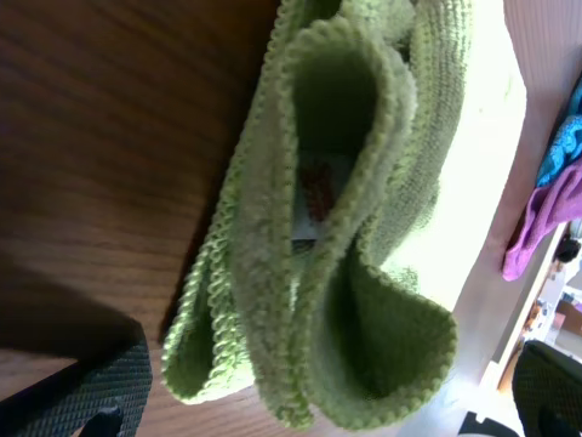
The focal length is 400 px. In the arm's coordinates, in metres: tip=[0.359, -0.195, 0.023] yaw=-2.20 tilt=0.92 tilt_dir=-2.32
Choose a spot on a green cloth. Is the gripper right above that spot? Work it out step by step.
Green cloth: at (317, 319)
Where the gripper would land: (221, 292)
Offset right in the image ≈ -0.010 m (as if seen from straight overhead; perspective puts the point's pixel right of the landing spot)
Offset up in the image ≈ 0.025 m (as if seen from straight overhead; perspective puts the point's pixel below the landing spot)
Image right, in the arm's axes = (cos(yaw), sin(yaw)) = (cos(-2.20), sin(-2.20)) = (-0.589, -0.808)
Image up, in the arm's axes = (-sin(yaw), cos(yaw)) = (0.808, -0.589)
Move = offset right · image right + offset up · image up = -0.010 · (-0.589, -0.808) + 0.025 · (0.808, -0.589) = (0.026, -0.007) m
New position = tip + move = (0.359, -0.195) + (0.026, -0.007) = (0.385, -0.202) m
Distance to move = √(0.026² + (-0.007)²) = 0.027 m
Lined up (within 0.02 m)? 0.027 ≥ 0.02, so no
